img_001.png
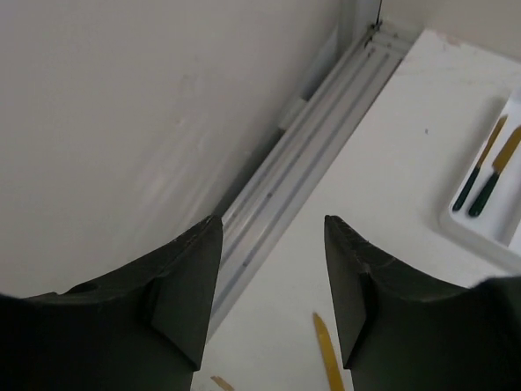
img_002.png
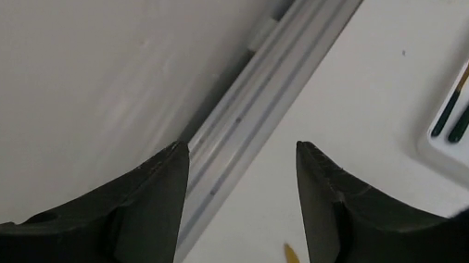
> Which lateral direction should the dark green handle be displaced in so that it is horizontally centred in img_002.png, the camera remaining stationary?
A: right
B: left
B: left
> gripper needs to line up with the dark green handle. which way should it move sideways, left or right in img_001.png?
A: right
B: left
A: right
